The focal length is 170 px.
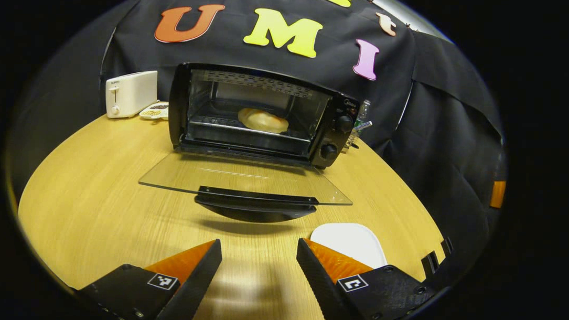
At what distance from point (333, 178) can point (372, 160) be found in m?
0.281

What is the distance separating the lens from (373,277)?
62 millimetres

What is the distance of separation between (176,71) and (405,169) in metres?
1.095

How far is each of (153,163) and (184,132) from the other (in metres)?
0.084

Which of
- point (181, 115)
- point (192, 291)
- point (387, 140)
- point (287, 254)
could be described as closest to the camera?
point (192, 291)

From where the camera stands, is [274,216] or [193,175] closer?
[274,216]

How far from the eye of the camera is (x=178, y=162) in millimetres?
249

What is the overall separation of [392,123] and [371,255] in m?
0.967

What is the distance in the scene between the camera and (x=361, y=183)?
1.210ft

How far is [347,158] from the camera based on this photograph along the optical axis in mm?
475

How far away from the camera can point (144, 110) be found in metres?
0.352

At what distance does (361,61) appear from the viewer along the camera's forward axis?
0.643 m

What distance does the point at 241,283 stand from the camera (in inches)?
4.72

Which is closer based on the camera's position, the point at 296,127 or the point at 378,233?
the point at 378,233

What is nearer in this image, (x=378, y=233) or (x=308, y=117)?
(x=378, y=233)

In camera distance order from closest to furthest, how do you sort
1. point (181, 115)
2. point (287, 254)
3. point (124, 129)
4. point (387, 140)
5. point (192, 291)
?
point (192, 291), point (287, 254), point (181, 115), point (124, 129), point (387, 140)

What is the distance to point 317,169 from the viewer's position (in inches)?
14.09

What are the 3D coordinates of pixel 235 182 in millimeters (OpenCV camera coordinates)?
(-77, 40, 255)

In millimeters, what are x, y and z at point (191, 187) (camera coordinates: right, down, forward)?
(-135, 43, 214)

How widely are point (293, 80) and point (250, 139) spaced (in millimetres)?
139

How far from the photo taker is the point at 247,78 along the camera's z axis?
9.04 inches

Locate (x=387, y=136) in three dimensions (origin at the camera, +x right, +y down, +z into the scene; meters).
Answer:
(0.657, -0.181, 0.913)

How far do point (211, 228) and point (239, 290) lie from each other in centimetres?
9.1
